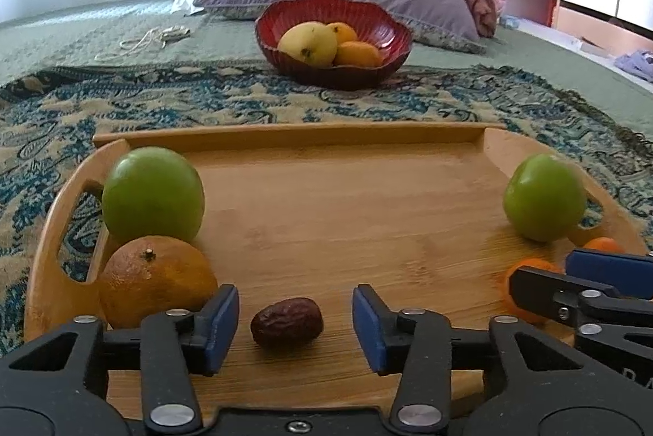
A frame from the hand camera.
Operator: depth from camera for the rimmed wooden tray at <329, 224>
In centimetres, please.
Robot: 26.2 cm.
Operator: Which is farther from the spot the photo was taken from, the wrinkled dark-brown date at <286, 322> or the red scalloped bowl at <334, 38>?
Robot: The red scalloped bowl.
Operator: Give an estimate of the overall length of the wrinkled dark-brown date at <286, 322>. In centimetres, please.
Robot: 3.2 cm.
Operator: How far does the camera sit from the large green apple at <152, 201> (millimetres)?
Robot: 201 mm.
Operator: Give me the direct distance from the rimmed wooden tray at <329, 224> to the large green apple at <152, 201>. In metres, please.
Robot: 0.111 m.
